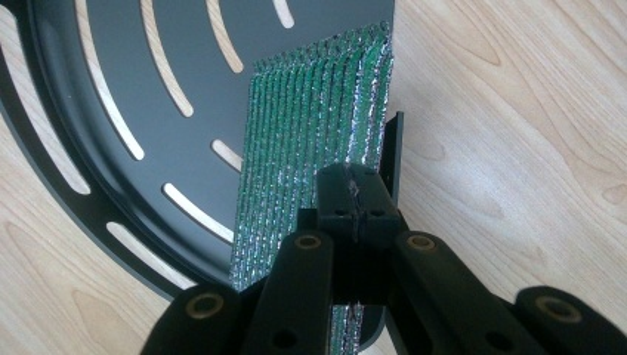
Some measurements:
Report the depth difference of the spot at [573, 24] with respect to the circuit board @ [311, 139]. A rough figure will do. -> 56 millimetres
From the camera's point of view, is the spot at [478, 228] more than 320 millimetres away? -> No
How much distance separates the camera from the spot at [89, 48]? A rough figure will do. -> 195 millimetres
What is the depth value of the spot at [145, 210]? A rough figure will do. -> 195 millimetres
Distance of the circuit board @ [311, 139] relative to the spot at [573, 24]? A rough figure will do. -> 180 millimetres
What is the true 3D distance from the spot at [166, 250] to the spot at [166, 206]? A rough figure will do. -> 27 millimetres
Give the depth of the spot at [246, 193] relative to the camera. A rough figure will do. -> 175 millimetres
